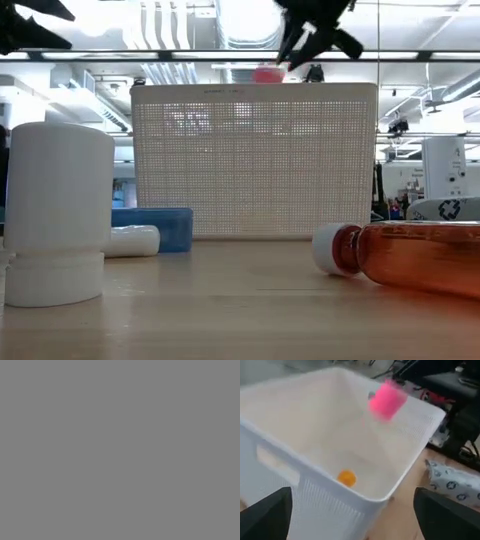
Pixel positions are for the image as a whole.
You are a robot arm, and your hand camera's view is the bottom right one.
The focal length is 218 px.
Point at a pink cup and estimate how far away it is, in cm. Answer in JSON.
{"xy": [387, 400], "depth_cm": 36.7}
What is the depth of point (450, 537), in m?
0.078
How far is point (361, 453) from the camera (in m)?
0.616
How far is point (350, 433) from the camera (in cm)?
63.4
